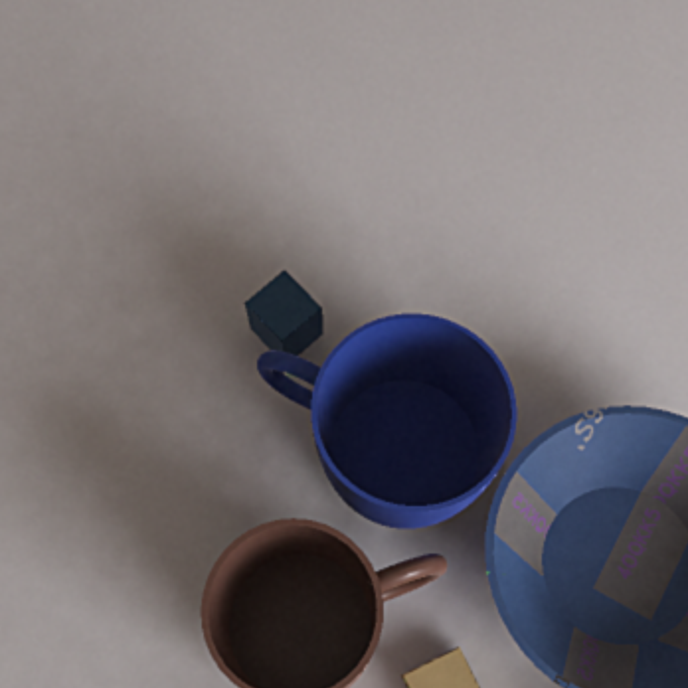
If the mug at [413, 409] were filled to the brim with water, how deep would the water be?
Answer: ~8.3 cm
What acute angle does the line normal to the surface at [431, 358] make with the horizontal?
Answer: ~5 deg
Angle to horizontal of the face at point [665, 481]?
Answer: ~51 deg
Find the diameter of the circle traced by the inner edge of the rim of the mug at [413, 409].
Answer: ~9.3 cm
